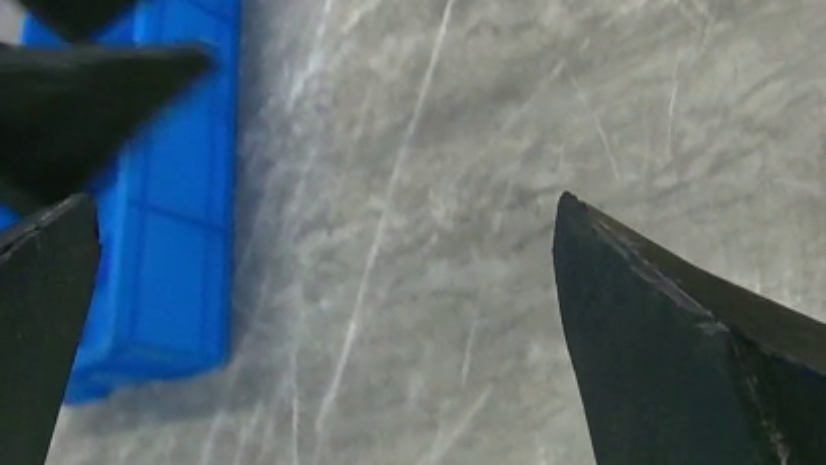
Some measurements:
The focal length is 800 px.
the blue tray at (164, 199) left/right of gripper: left
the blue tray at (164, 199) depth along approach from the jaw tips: 7.4in
